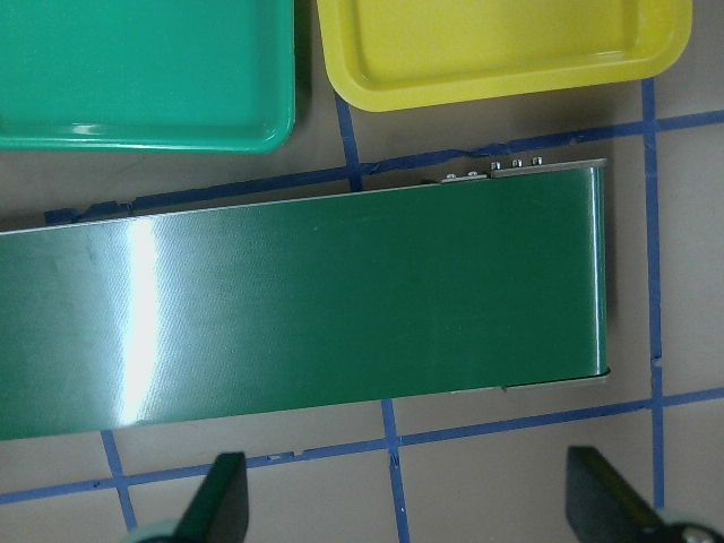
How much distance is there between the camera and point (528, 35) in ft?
1.30

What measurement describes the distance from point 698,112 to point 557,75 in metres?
0.13

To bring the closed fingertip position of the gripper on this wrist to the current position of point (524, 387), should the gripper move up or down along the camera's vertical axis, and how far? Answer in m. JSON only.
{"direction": "down", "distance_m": 0.027}

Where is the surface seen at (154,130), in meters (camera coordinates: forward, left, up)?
(0.397, 0.158, 0.106)

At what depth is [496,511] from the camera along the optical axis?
48.6 centimetres

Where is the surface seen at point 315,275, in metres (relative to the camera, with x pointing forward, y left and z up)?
(0.361, 0.034, -0.003)

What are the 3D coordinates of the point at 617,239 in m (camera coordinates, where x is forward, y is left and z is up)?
(0.433, -0.208, 0.027)

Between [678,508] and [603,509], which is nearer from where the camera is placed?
[603,509]

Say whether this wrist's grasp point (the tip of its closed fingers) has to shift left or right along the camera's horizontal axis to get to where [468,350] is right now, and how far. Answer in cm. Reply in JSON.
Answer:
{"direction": "right", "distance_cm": 6.3}

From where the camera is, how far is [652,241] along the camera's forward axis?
1.424ft

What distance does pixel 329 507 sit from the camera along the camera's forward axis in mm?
480

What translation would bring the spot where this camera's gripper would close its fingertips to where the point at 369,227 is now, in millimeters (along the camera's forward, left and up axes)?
(195, 8, 87)

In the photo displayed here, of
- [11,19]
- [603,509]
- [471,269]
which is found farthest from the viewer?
[11,19]

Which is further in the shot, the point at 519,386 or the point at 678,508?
the point at 678,508

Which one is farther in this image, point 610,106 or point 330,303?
point 610,106

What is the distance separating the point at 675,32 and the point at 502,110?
0.13 metres

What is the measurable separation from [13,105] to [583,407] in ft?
1.73

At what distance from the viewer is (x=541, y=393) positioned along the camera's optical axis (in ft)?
1.51

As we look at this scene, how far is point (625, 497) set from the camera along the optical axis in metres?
0.12

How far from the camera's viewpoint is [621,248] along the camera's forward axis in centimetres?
43.5

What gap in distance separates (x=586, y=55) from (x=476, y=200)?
15.6cm

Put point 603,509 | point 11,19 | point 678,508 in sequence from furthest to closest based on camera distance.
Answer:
point 678,508
point 11,19
point 603,509

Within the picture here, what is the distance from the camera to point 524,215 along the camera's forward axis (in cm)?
35.5

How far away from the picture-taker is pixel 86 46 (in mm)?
391

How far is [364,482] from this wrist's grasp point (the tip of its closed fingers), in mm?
342

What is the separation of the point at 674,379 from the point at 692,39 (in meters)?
0.28

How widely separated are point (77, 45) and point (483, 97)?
30.3 centimetres
